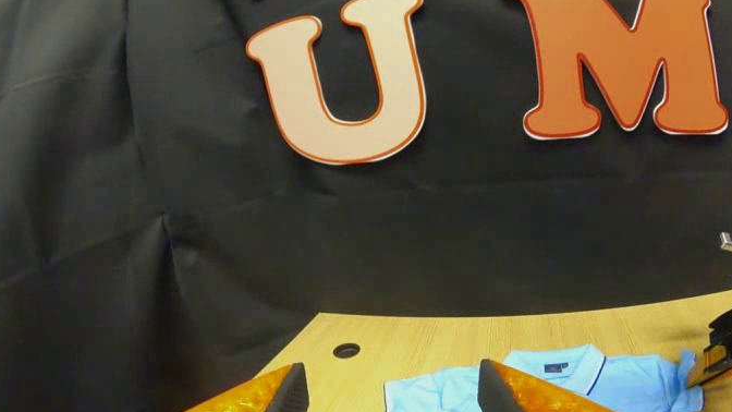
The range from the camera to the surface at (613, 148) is 44.0 cm.
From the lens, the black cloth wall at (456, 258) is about 62.4 cm away.
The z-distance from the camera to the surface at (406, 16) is 46.9 cm.
